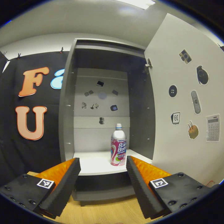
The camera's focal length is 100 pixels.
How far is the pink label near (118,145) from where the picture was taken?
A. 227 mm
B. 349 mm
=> B.
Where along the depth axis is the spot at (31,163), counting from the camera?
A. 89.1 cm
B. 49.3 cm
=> B.
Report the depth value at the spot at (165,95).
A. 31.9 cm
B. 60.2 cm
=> A.
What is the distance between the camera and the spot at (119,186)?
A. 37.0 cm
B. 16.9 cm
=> A.
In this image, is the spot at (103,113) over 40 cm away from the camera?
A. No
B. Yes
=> B.
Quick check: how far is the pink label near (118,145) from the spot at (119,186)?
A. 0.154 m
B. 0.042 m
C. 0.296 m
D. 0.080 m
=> C.
